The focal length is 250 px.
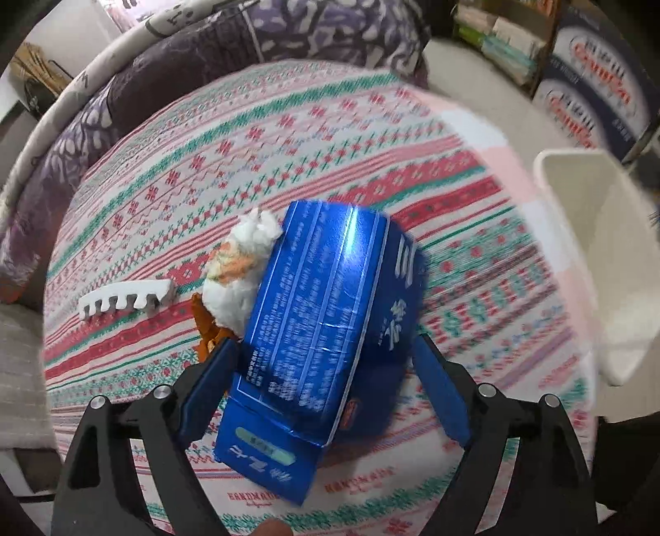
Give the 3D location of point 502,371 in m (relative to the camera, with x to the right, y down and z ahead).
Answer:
(0.105, 0.058, 0.115)

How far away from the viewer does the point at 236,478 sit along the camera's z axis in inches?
4.69

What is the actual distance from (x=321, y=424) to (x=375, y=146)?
18.3 centimetres

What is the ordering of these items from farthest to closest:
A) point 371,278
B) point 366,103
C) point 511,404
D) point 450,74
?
point 450,74
point 366,103
point 371,278
point 511,404

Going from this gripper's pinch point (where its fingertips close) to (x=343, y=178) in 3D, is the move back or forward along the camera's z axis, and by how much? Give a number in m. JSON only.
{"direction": "forward", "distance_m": 0.039}

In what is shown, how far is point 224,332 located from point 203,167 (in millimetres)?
152

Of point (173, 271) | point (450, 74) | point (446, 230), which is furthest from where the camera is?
point (450, 74)

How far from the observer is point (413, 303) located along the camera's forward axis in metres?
0.128

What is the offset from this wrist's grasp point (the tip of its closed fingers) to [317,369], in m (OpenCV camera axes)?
(-0.003, 0.005, -0.029)

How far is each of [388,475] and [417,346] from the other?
0.084m

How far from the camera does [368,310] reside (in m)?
0.104

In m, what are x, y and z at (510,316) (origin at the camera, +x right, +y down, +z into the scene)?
(0.113, 0.026, 0.123)

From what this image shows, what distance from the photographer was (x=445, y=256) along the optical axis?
5.55 inches

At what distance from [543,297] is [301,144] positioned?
0.210 metres

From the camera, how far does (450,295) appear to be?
13.4 centimetres

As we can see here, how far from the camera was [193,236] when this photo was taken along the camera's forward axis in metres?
0.178

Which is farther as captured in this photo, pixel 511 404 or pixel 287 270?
pixel 287 270

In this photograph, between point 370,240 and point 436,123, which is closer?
point 370,240

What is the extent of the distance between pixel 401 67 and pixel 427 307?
0.369m

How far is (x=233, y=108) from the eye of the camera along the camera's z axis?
8.54 inches

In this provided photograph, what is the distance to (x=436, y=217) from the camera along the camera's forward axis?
149 millimetres

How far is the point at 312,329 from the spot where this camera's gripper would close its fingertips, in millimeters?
26

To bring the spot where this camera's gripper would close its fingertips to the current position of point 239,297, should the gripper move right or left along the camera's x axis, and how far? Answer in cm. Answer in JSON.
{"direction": "left", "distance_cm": 4.3}

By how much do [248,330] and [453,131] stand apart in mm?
213

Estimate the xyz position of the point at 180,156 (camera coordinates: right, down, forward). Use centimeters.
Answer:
(-14.2, -11.5, 20.1)

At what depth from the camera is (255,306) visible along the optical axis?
0.392ft

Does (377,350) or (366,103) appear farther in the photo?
(366,103)
